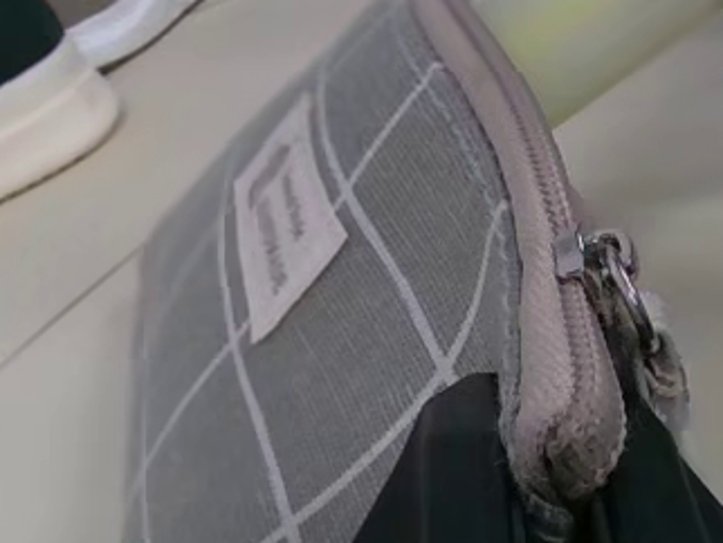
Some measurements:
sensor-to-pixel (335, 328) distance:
0.135 metres
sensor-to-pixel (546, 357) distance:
0.073 metres
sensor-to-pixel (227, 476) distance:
0.147 metres
